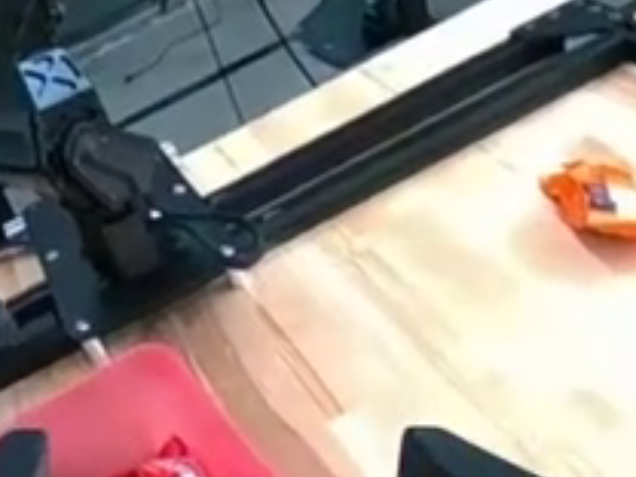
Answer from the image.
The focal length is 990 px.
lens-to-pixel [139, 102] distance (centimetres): 305.6
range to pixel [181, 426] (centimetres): 53.0
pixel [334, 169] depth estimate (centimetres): 71.9
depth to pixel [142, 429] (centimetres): 52.6
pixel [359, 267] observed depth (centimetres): 63.5
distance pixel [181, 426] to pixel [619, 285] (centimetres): 24.2
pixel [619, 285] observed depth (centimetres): 55.5
